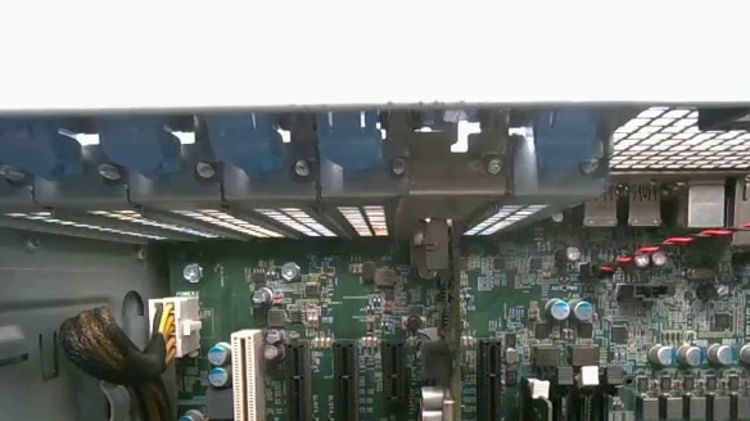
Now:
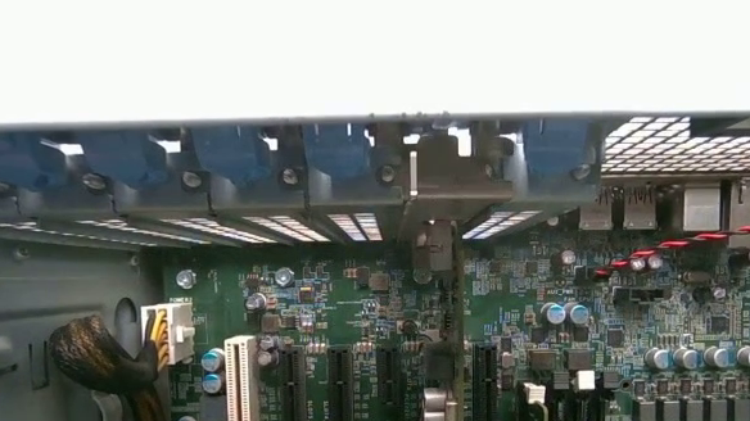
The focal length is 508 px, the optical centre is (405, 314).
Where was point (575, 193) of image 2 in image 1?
[583, 187]
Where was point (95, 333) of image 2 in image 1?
[105, 323]
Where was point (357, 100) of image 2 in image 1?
[372, 90]
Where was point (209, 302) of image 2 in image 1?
[216, 296]
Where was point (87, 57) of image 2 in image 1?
[112, 44]
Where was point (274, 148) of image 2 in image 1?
[287, 140]
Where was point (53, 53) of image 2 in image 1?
[78, 40]
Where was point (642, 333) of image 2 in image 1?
[646, 329]
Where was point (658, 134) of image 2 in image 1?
[664, 130]
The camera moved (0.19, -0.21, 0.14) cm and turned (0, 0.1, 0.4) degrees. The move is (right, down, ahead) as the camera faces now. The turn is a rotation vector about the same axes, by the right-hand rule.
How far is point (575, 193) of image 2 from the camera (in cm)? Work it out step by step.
Same point in image 1: (583, 187)
Lens distortion: small
Without the rotation = (583, 187) rotated by (0, -0.1, -0.4) degrees = (581, 186)
Disparity in y = 186 − 193 = -7 px, too small to triangulate
Depth by eye ≈ 10.9 cm
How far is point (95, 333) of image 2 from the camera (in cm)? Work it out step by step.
Same point in image 1: (105, 323)
Lens distortion: small
Without the rotation = (105, 323) rotated by (0, -0.1, -0.4) degrees = (104, 325)
Disparity in x = 104 − 95 = 9 px, too small to triangulate
Depth by eye ≈ 15.1 cm
